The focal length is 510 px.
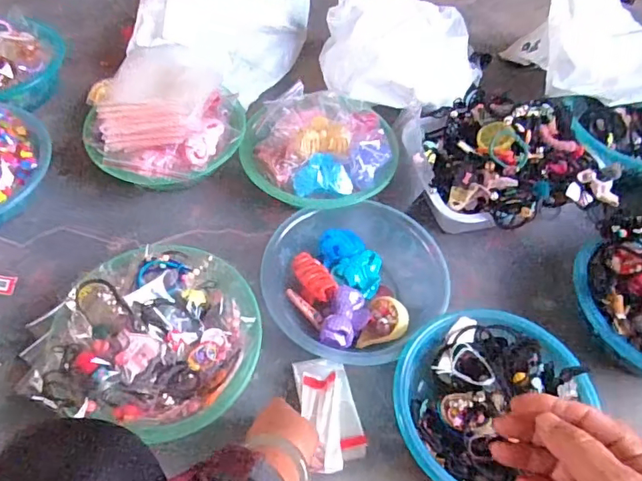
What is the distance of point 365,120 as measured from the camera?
788 millimetres

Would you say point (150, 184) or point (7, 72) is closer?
point (150, 184)

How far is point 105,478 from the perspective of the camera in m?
0.381

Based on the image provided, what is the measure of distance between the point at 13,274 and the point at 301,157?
1.434 ft

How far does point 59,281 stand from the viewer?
0.712 m

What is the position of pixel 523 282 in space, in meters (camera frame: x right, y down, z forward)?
(0.303, 0.062, 0.760)

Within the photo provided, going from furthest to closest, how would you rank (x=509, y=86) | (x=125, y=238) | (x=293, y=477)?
1. (x=509, y=86)
2. (x=125, y=238)
3. (x=293, y=477)

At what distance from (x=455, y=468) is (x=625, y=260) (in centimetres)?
35.5

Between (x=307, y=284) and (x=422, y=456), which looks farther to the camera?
(x=307, y=284)

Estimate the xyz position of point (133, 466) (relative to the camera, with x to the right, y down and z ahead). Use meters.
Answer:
(-0.147, 0.177, 0.393)

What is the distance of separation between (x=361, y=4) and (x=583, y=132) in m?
0.430

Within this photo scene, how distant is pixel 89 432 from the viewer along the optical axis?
0.387 meters

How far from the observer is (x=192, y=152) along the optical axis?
0.717m

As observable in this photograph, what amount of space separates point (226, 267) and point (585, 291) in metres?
0.468

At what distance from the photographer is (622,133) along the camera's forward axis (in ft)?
2.707

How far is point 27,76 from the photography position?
2.696 feet

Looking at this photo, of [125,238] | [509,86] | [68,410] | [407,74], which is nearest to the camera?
[68,410]

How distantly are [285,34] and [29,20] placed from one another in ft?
1.521

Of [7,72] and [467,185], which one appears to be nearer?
[467,185]

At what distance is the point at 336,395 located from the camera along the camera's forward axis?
0.604m

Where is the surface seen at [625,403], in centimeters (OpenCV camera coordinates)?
(41.8, 22.4, 70.0)

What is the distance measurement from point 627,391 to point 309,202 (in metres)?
0.512

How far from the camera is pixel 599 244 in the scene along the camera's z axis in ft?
2.261
